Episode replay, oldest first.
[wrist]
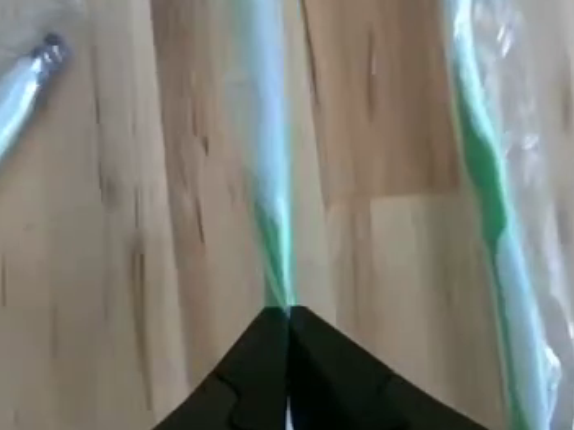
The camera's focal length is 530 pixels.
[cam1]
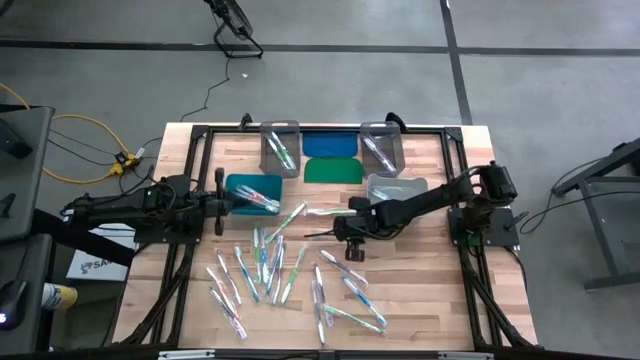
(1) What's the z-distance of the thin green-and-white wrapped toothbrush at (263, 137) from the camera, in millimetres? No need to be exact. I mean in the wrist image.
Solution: 151
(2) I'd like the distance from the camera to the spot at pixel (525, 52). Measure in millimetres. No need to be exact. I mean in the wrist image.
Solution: 173
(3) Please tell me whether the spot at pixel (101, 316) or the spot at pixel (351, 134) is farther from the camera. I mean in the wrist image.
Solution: spot at pixel (351, 134)
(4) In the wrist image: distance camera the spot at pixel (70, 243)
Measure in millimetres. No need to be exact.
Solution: 137
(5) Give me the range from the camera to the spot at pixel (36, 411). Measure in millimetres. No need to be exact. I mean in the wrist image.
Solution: 130
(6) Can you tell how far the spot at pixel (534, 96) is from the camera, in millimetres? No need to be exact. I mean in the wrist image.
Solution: 172
